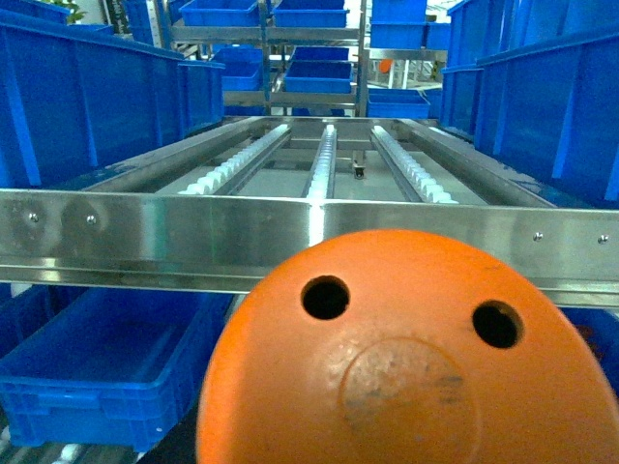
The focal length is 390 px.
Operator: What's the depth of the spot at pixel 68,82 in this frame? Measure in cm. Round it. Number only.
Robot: 44
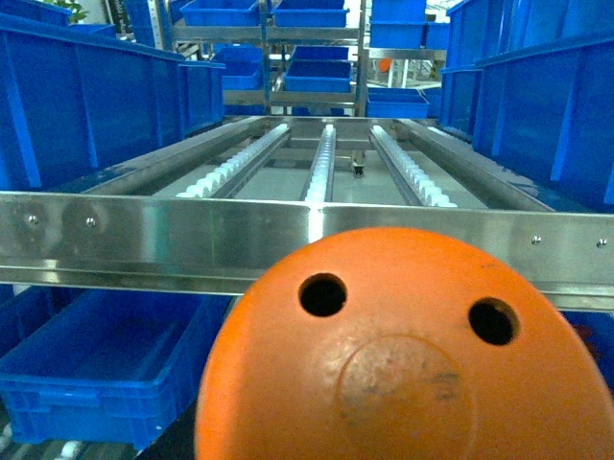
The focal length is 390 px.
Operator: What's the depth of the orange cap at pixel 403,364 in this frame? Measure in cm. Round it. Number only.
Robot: 6
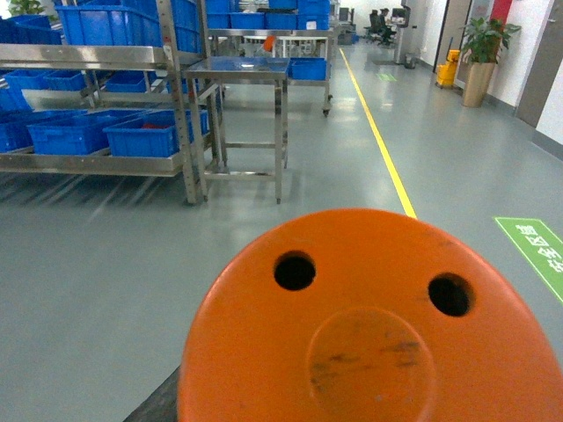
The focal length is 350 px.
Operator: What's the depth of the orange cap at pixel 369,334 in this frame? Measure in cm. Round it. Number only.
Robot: 7
